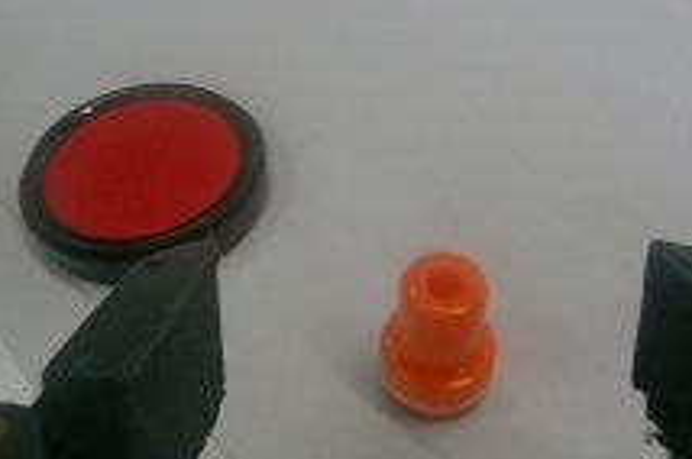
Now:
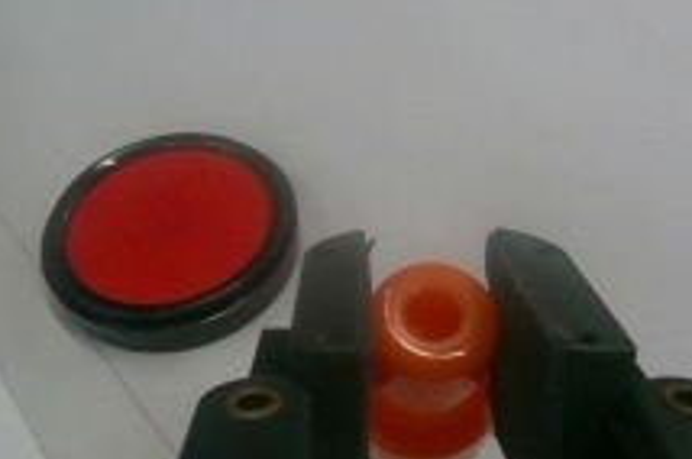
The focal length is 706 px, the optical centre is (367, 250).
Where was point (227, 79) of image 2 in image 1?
[194, 36]
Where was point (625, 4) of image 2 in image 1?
out of view
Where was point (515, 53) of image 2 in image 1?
[471, 4]
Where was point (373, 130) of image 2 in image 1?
[336, 78]
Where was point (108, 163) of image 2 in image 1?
[84, 111]
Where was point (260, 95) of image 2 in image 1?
[226, 50]
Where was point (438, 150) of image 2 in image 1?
[399, 93]
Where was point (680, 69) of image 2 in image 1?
[628, 13]
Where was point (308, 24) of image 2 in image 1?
out of view
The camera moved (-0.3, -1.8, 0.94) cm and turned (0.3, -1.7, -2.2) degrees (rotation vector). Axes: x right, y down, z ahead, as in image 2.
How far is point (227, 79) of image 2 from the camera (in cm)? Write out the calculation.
Match in image 1: (194, 36)
Lens distortion: small
With the camera's turn undone = (194, 36) rotated by (-0.3, 1.7, 2.2) degrees = (224, 35)
Shift in y = 35 - 79 = -44 px
Pixels from centre = 35 - 250 = -215 px
Depth = (focal length * move down - pixels from centre * move ahead) / shift = (706 * (-1.8) - (-215) * 0.94) / (-44) = (-1270.8 - (-202.1)) / (-44) = -1068.7 / (-44) = 24.3 cm
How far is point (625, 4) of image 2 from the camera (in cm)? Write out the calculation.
Match in image 1: out of view, so can't triangulate
Estimated depth: about 26.8 cm
